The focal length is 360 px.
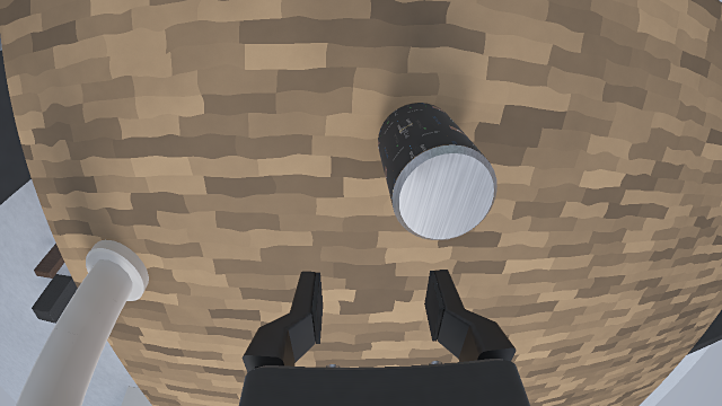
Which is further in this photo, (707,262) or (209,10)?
(707,262)

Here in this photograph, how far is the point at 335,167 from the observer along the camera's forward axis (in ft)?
1.113

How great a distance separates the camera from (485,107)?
31.5 centimetres

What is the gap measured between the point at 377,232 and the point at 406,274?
0.072 m

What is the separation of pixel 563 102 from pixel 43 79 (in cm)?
54.4

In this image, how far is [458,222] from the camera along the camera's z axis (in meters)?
0.245

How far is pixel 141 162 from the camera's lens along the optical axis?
0.322 meters

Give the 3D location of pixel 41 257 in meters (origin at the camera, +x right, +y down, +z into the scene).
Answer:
(-1.827, 0.313, 1.471)

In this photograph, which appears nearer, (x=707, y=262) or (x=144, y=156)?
(x=144, y=156)

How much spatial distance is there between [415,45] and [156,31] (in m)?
0.230

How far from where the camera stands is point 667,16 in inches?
10.16

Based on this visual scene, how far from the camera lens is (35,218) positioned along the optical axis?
1.340 metres

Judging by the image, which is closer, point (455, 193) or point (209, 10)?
point (455, 193)

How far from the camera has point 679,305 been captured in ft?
1.740

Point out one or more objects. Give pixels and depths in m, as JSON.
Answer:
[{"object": "can", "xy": [434, 173], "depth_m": 0.224}]

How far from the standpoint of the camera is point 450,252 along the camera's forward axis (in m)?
0.400

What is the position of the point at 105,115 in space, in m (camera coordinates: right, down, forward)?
(-0.257, -0.088, 0.293)

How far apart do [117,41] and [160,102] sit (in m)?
0.076
